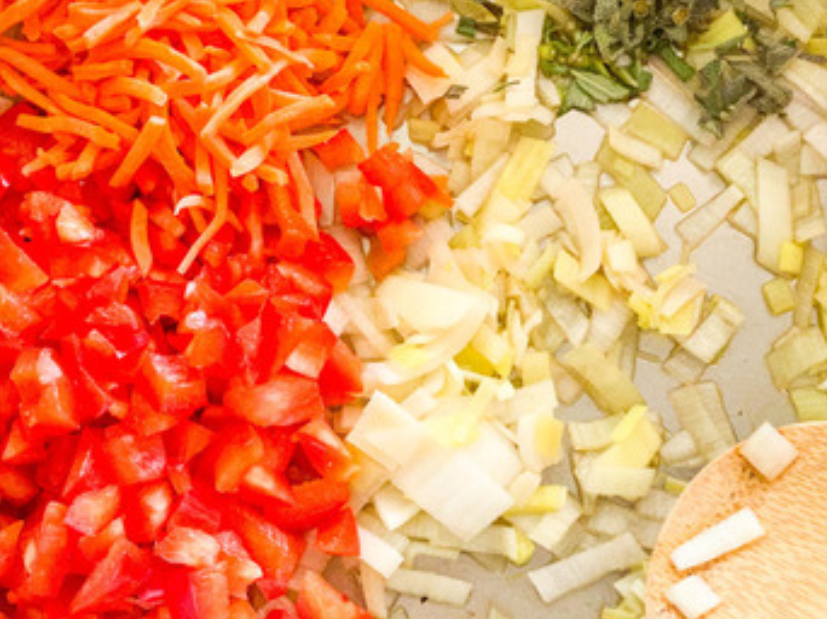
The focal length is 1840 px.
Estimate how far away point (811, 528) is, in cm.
32.1
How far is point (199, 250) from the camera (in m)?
0.340
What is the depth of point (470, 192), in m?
0.361
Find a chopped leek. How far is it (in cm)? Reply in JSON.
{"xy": [586, 567], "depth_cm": 35.3}
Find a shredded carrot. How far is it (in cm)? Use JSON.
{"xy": [182, 20], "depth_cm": 33.4}
